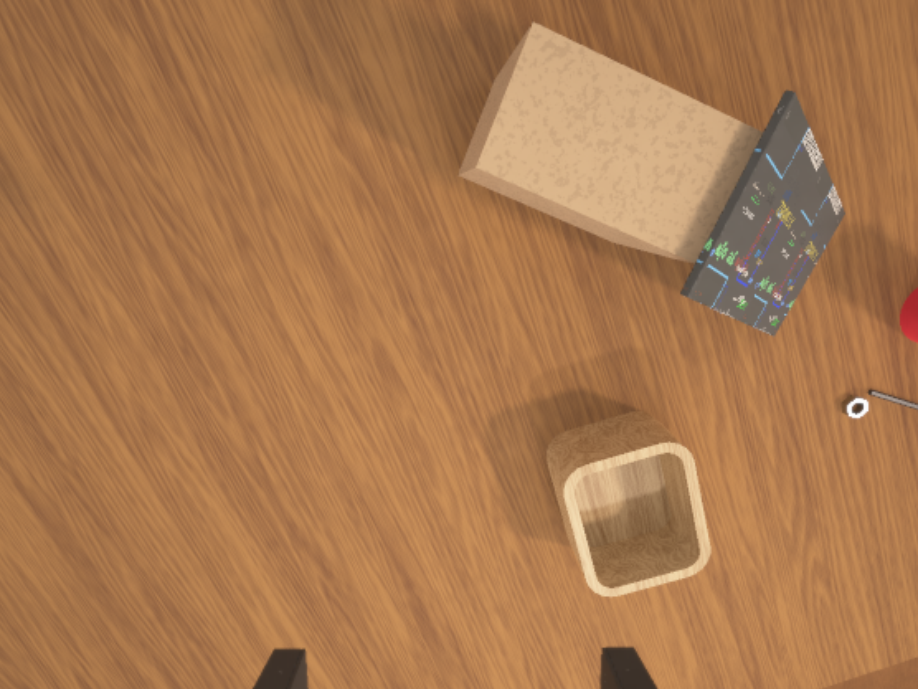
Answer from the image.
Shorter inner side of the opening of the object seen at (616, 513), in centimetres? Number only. 6.6
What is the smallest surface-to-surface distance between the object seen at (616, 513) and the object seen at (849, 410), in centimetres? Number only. 12.0
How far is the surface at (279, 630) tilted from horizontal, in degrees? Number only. 0
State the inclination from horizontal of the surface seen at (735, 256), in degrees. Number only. 46
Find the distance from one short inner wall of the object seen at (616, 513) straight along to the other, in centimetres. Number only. 8.3
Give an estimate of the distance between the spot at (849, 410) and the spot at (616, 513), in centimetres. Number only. 16.6
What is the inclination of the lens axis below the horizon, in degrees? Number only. 76
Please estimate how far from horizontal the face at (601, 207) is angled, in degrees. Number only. 0
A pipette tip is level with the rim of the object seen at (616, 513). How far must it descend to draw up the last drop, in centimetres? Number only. 4.7
